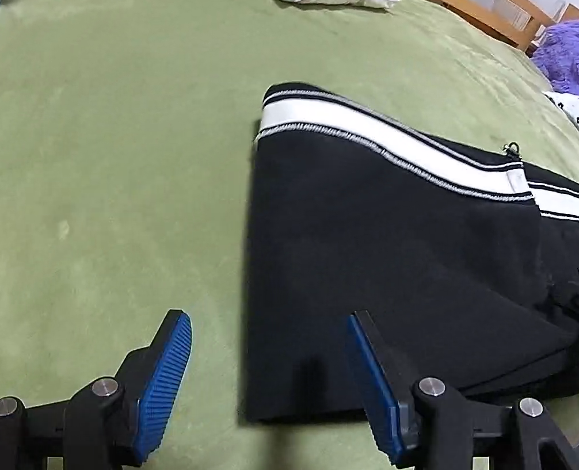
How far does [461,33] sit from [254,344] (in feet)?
3.716

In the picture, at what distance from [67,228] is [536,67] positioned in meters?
1.674

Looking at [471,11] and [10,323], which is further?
[471,11]

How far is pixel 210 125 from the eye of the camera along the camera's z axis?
0.275 meters

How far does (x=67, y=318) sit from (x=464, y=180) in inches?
12.05

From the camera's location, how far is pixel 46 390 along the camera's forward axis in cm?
13.0

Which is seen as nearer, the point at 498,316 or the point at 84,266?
the point at 84,266

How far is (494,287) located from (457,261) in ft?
0.129

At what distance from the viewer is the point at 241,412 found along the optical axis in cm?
15.8

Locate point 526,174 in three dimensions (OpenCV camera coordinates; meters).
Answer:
(0.284, -0.071, 0.350)

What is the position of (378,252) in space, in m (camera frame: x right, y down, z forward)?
(0.056, 0.011, 0.216)

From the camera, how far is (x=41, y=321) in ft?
0.485

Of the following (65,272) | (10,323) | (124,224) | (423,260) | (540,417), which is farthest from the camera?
(423,260)

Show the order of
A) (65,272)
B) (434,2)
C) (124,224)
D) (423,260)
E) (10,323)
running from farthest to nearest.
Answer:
(434,2)
(423,260)
(124,224)
(65,272)
(10,323)

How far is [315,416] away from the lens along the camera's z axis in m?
0.167

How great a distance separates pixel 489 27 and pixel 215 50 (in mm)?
1317

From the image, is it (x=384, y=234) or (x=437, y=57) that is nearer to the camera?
(x=384, y=234)

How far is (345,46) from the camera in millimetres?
473

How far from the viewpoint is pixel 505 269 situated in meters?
0.243

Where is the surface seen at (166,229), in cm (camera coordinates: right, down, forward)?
(-7.4, -0.3, 20.6)

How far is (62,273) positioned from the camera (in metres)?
0.168

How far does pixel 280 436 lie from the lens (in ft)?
0.512

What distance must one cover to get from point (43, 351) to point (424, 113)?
45.7 cm
